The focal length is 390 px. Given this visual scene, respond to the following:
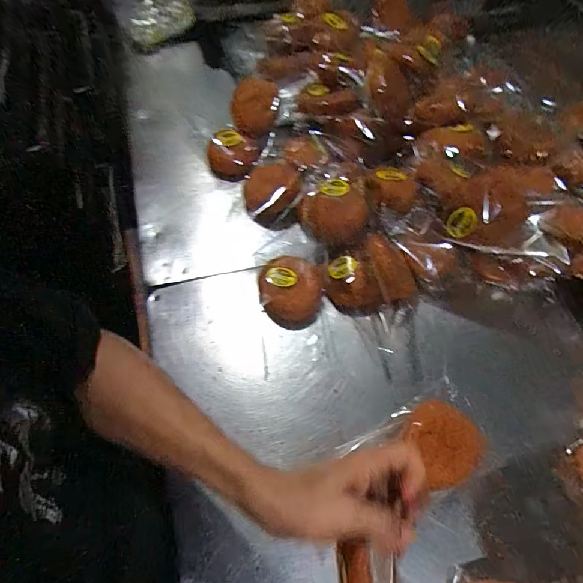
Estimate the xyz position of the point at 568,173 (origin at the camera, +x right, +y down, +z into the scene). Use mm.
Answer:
(401, -172, 561)

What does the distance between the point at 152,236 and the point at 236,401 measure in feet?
1.009

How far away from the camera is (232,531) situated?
0.443 meters

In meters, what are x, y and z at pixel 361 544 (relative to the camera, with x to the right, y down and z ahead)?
(0.049, 0.178, 0.274)

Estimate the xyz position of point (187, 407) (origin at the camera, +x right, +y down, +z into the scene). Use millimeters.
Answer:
(-89, 100, 334)

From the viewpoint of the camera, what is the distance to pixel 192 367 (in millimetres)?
530

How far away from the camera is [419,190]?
1.760 ft

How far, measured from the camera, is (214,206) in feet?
2.179

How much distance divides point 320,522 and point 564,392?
1.421 feet

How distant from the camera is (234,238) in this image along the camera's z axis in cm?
62.7

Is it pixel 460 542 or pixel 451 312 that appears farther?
pixel 451 312

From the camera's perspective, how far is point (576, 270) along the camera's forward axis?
0.552 m

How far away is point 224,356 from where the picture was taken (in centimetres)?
53.5

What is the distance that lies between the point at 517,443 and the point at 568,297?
0.249 m

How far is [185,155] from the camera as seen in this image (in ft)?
2.440

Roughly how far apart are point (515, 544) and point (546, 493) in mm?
74

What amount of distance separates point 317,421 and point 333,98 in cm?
53.4

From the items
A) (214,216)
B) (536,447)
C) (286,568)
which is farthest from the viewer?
(214,216)

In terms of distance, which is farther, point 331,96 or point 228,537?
point 331,96

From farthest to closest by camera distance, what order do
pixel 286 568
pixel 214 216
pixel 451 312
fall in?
pixel 214 216 > pixel 451 312 > pixel 286 568

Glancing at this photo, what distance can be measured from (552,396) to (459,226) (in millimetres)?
263

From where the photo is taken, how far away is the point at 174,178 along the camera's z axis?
0.708 meters

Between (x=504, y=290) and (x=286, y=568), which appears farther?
(x=504, y=290)
